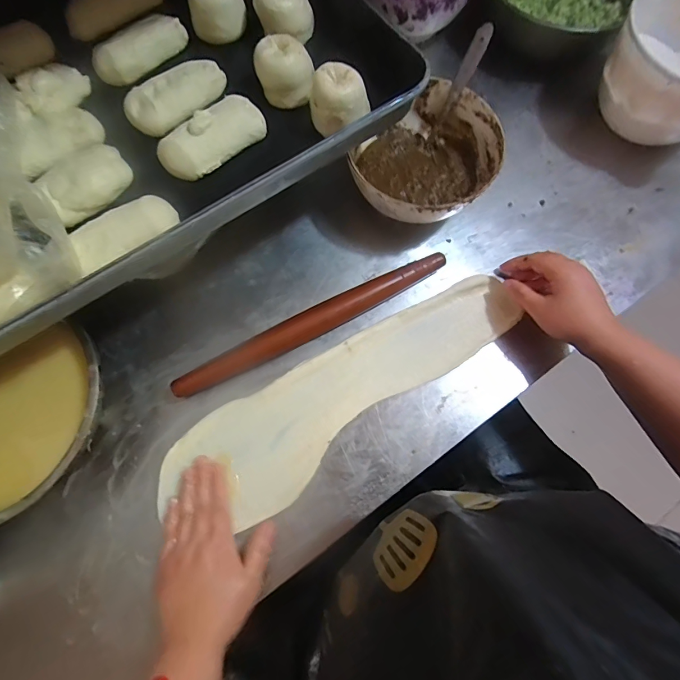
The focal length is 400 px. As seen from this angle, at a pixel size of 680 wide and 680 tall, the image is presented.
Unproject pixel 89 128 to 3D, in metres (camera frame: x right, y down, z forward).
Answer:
(-0.254, -0.214, 0.411)

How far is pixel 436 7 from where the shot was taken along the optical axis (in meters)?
0.541

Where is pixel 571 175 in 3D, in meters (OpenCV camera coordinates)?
(0.306, -0.217, 0.536)

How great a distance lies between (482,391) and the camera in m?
0.455

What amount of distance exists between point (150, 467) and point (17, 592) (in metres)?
0.167

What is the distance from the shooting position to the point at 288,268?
50.0 centimetres

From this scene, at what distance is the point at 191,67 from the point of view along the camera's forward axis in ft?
1.392

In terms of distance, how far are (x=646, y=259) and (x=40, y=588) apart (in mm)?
774

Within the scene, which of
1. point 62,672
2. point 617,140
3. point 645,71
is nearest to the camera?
point 62,672

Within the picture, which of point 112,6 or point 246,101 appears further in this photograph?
point 112,6

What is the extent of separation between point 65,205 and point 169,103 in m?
0.146

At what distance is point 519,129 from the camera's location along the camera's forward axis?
1.844 feet

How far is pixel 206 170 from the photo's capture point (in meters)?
0.405

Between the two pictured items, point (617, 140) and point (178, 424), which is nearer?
point (178, 424)

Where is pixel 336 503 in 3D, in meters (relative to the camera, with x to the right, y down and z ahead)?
(-0.003, 0.169, 0.416)

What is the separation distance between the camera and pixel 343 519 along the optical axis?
412 mm

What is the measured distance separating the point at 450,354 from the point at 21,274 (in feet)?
1.391

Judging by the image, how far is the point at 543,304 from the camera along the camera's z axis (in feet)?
1.366

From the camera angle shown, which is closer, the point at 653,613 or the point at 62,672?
the point at 653,613

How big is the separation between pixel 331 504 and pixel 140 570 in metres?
0.200

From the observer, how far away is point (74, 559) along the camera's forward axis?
0.408m

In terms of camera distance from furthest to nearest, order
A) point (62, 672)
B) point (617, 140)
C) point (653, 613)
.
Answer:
1. point (617, 140)
2. point (62, 672)
3. point (653, 613)

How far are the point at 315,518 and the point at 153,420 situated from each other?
0.207 meters
